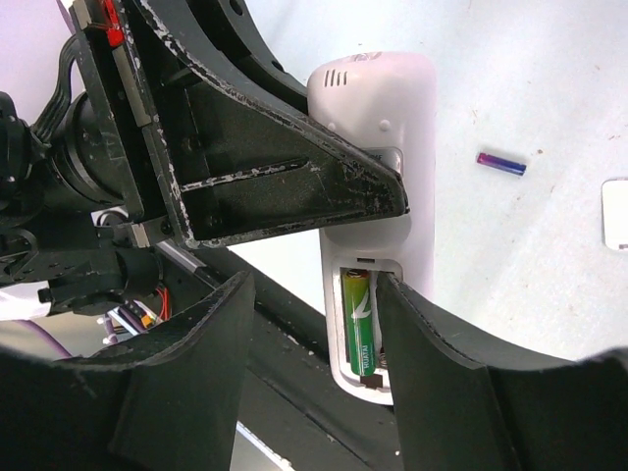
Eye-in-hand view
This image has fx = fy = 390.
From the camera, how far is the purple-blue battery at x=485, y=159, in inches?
It's roughly 14.4 in from the lens.
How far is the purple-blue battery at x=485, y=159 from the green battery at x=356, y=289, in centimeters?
Straight line: 27.8 cm.
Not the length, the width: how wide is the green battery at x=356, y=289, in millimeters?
Probably around 10 mm.
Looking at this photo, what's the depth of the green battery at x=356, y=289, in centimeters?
It's 14.9 cm away.
